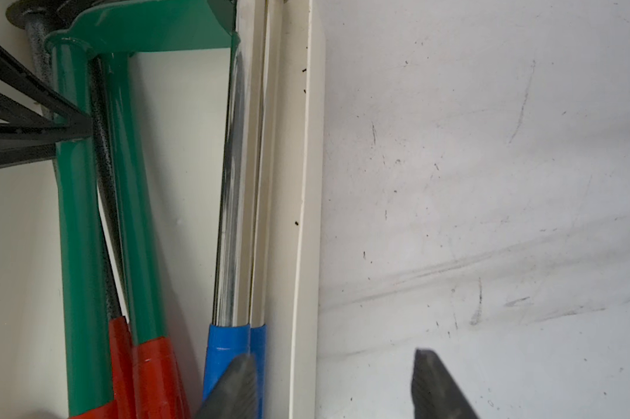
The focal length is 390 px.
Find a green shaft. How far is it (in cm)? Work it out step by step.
Pixel: (135, 214)
Edge pixels: (120, 52), (148, 340)
Apparent size = √((148 - 120)² + (340 - 52)²) = 289 px
Real size ≈ 21.8 cm
Distance = focal length × real size / apparent size = 390 × 21.8 / 289 = 29.4 cm
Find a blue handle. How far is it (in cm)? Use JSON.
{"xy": [228, 340], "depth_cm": 23.7}
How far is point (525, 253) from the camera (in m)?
0.274
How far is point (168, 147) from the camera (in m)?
0.333
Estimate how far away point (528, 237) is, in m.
0.276
